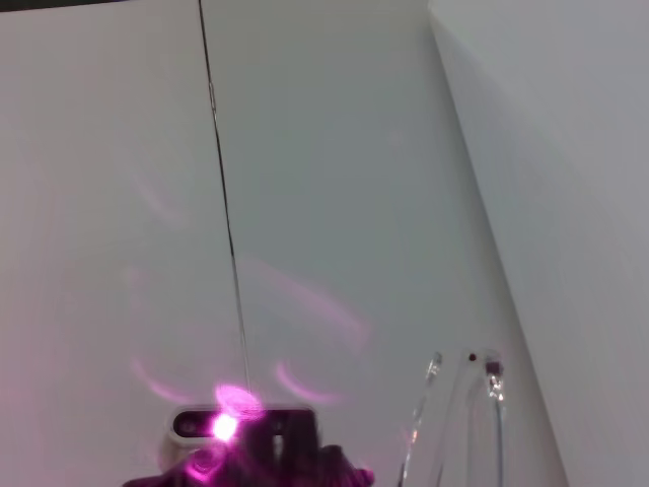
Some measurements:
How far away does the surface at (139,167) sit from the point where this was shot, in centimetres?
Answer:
83.7 cm
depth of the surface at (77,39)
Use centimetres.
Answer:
87.9 cm
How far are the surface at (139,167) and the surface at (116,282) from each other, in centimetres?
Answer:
16.2 cm
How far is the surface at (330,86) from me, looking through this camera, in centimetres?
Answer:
91.9 cm
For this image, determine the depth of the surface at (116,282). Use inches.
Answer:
30.9 in
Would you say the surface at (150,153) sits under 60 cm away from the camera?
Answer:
nope
